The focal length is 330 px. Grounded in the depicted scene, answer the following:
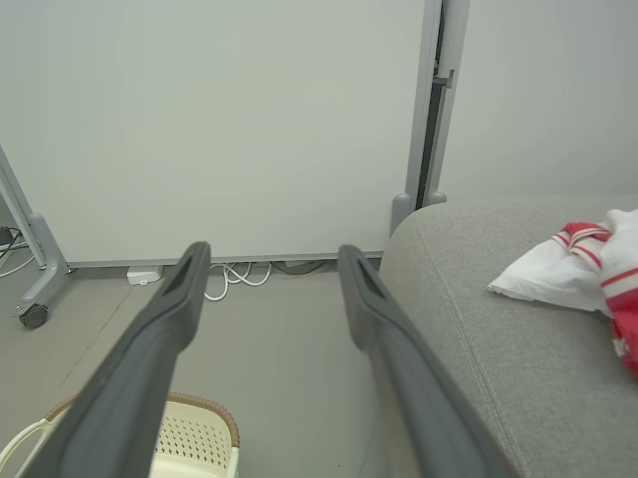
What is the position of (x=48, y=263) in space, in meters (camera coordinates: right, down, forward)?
(-0.780, 0.073, 0.831)

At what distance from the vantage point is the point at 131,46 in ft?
1.942

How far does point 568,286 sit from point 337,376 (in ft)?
1.533

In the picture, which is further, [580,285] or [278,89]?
[278,89]

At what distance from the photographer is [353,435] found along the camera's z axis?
556 millimetres

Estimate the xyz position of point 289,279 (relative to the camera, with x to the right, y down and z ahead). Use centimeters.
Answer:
(-8.7, 11.4, 91.2)

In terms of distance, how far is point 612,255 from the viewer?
0.812 ft

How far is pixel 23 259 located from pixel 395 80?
1.317 meters

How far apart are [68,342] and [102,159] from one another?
1.503 ft

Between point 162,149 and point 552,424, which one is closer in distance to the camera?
point 552,424

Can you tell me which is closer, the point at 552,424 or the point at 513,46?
the point at 552,424

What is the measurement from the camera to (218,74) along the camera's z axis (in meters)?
0.633

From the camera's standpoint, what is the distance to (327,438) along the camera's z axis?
54.9cm

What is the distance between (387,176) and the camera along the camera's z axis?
30.37 inches

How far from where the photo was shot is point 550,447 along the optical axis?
8.59 inches

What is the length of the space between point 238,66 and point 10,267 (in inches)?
42.27

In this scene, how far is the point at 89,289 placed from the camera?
873 millimetres

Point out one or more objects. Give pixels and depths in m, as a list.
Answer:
- clothing (632,285): 0.232 m
- basket (189,438): 0.470 m
- seat (492,346): 0.290 m
